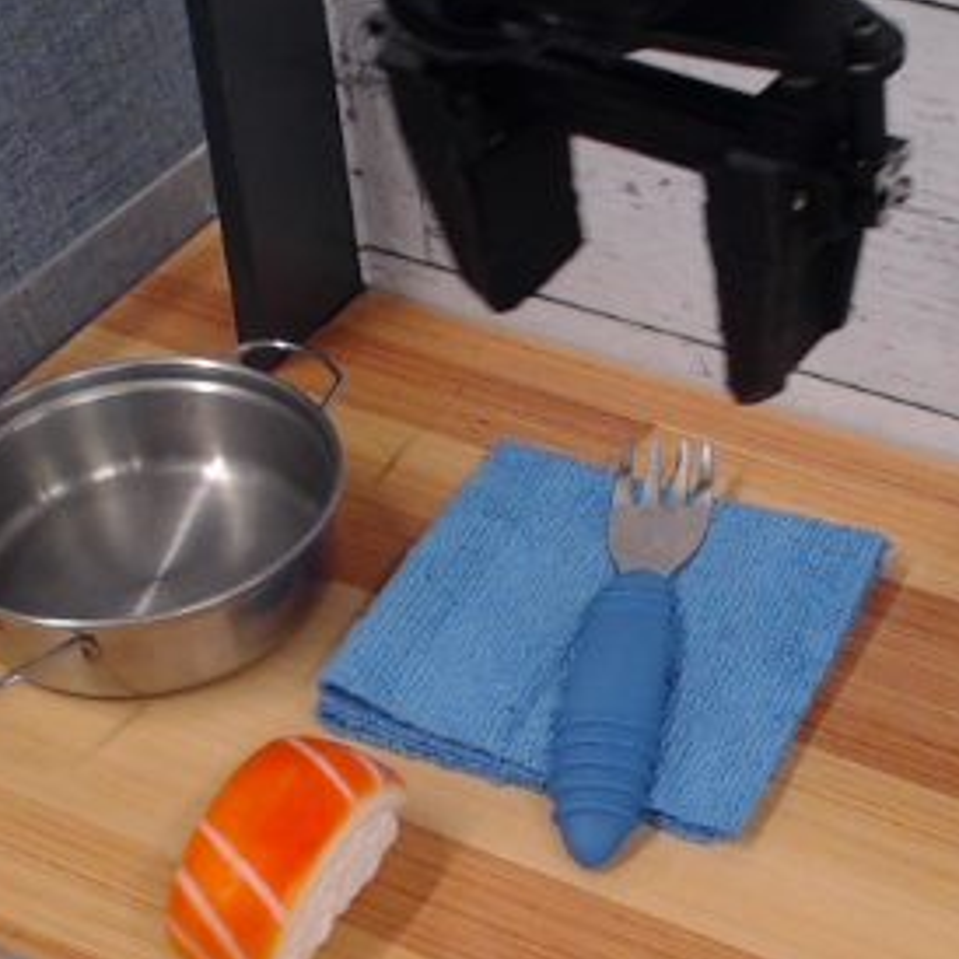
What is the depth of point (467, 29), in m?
0.35
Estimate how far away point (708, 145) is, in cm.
33.6
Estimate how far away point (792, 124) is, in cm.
32.1
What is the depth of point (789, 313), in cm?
34.1
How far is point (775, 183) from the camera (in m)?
0.32
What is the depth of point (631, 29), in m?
0.32
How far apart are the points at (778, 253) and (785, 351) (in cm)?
2.2
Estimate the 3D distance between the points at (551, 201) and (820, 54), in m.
0.09
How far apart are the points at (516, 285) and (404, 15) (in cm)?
5.2
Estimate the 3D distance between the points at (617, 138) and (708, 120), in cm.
2.0
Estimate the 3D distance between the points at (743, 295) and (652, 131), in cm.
3.0
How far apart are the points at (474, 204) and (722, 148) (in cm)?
5.8
